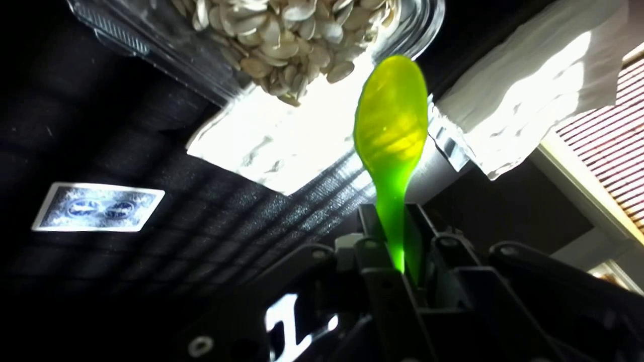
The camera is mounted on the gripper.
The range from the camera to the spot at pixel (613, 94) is 397 mm.
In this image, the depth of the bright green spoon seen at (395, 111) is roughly 146 mm.
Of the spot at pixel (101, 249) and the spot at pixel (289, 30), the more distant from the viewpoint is the spot at pixel (101, 249).
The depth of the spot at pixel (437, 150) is 499 mm.
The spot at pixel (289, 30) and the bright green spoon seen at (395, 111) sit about 109 mm from each other.
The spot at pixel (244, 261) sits 546 mm from the camera.
